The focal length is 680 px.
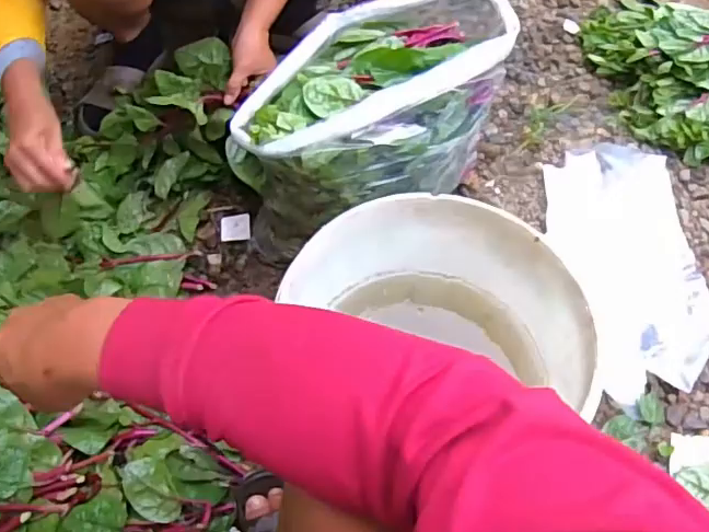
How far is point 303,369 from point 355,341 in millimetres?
28

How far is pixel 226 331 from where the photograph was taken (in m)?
0.341

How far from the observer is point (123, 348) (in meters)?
0.360

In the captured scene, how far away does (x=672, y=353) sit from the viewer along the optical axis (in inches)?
35.06

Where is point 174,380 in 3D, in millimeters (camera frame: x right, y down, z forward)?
(-97, 56, 345)

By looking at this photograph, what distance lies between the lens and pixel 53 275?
892 mm

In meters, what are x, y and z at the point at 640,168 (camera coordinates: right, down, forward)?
(0.476, -0.180, 1.075)

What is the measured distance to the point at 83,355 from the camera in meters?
0.373

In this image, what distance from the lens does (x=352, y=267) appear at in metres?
0.707

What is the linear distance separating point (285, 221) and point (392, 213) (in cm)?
26.0

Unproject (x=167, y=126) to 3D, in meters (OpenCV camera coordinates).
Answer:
(-0.295, -0.218, 0.998)

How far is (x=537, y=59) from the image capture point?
122.2 cm

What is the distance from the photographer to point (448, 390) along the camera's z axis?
0.278 meters

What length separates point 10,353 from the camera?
39.9cm
